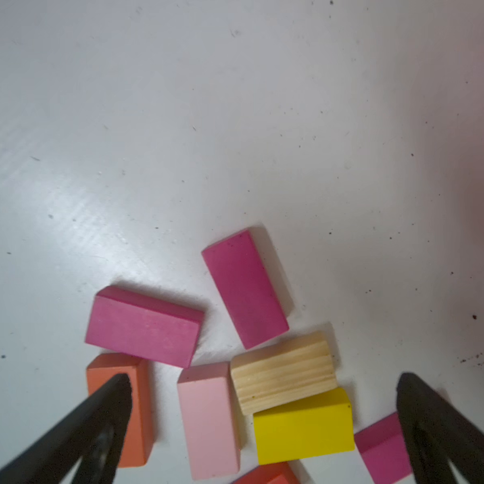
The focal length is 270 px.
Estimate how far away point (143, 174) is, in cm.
15.8
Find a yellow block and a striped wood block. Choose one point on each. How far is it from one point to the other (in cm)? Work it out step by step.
Yellow block: at (303, 426), depth: about 16.8 cm
Striped wood block: at (282, 373), depth: about 16.3 cm
Offset across the image: about 3.5 cm
Depth offset = 16.8 - 16.3 = 0.5 cm
Total distance = sqrt(offset across the image^2 + depth offset^2) = sqrt(3.5^2 + 0.5^2) = 3.5 cm
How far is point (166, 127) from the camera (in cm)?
15.6
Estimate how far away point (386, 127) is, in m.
0.166
